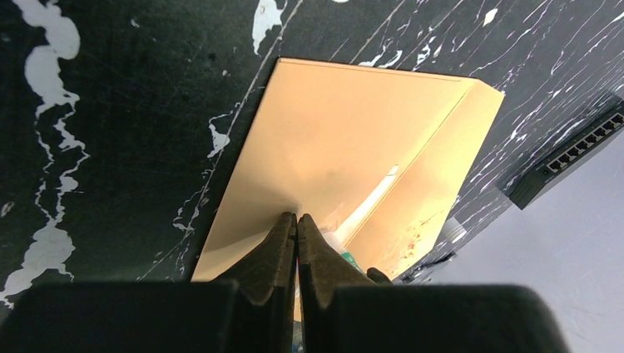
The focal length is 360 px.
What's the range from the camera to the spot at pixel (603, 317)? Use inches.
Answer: Roughly 24.3 in
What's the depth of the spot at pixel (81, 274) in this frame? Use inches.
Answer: Roughly 3.9 in
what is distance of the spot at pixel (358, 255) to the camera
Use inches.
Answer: Roughly 9.1 in
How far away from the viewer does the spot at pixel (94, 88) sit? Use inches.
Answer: Roughly 2.5 in
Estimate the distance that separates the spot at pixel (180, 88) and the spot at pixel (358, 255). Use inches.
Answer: Roughly 7.1 in
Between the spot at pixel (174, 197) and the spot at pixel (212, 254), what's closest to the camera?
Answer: The spot at pixel (174, 197)
